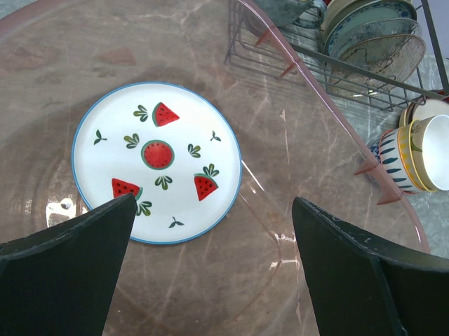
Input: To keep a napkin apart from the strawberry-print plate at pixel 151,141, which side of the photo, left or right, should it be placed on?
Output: right
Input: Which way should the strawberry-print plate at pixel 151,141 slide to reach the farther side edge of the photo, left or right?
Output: right
